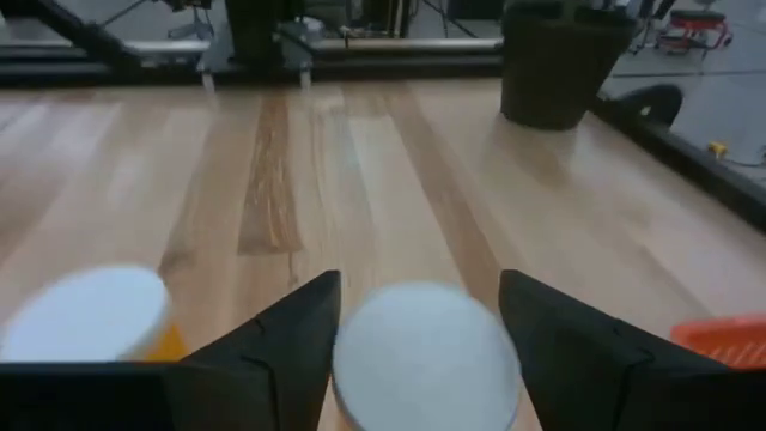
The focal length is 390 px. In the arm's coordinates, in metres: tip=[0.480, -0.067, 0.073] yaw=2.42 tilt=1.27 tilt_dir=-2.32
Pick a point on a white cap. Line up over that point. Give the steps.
White cap: pixel (421, 347)
Spot straight below the gripper: (394, 427)
Offset right in the image: about -0.003 m
Offset up in the image: about -0.025 m (measured parallel to the ground, though from here the point appears above the landing spot)
Image right, in the arm's axes = (cos(yaw), sin(yaw)) = (cos(2.42), sin(2.42)) = (-0.751, 0.661)
Image up, in the arm's axes = (-sin(yaw), cos(yaw)) = (-0.661, -0.751)
Move = offset right * image right + offset up * image up = -0.003 * (-0.751, 0.661) + (-0.025) * (-0.661, -0.751) = (0.019, 0.017) m
Goal = tip + move = (0.480, -0.067) + (0.019, 0.017) = (0.499, -0.050) m
Distance to move = sqrt(0.019^2 + 0.017^2) = 0.025 m
Lined up before the move (within 0.02 m)? 0.025 >= 0.02, so no
